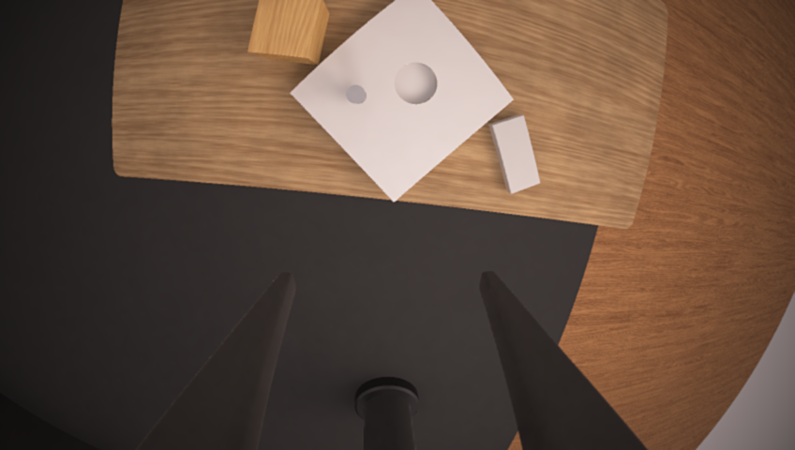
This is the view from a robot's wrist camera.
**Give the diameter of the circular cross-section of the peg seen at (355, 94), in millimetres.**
14

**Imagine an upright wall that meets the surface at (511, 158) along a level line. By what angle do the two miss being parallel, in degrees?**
90

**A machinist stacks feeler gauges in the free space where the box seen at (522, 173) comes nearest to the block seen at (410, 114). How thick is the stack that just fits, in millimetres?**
8

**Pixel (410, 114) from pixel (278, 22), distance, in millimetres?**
141

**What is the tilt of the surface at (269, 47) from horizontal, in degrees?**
0

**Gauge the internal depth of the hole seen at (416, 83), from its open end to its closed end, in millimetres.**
10

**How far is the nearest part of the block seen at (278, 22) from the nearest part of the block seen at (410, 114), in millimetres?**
5

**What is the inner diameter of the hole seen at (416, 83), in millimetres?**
39

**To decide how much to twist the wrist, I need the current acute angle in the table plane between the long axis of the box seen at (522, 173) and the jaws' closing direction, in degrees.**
70

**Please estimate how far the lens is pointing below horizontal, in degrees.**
70

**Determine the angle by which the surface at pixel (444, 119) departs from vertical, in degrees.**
90

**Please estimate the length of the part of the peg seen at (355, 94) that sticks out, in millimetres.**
54

